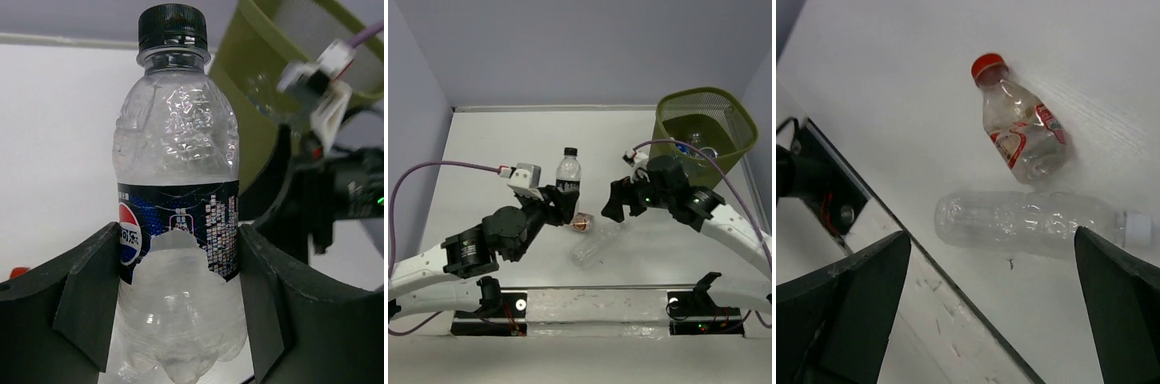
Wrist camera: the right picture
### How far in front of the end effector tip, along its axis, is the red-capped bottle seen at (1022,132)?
156 mm

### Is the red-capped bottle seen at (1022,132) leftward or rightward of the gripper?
Right

